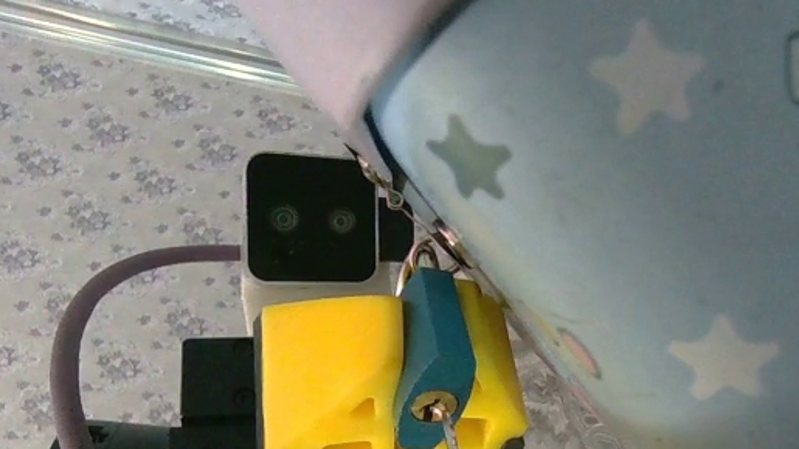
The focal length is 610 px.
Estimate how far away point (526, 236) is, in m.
0.049
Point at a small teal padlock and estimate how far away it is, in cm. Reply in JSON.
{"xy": [439, 364], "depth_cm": 10.0}
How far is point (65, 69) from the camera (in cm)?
75.2
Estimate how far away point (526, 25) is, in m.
0.040
